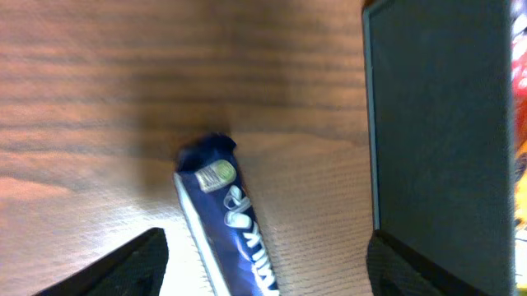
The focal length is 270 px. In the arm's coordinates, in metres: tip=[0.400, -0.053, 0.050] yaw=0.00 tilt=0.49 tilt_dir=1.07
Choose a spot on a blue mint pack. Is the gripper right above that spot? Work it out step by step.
Blue mint pack: at (216, 206)
Spot straight below the gripper: (246, 216)
Error right in the picture ≈ -0.014 m
Error up in the picture ≈ 0.005 m
Picture right, in the arm's axes = (cos(yaw), sin(yaw)) = (cos(0.00), sin(0.00)) = (1.000, 0.000)
Picture up, in the arm's axes = (-sin(yaw), cos(yaw)) = (0.000, 1.000)
Move = error right × picture right + error up × picture up = -0.014 × (1.000, 0.000) + 0.005 × (0.000, 1.000) = (-0.014, 0.005) m
Target = tip + move = (0.400, -0.053) + (-0.014, 0.005) = (0.386, -0.048) m
Length of the move = √((-0.014)² + 0.005²) = 0.015 m
Lined up (within 0.02 m)? 0.015 < 0.02, so yes
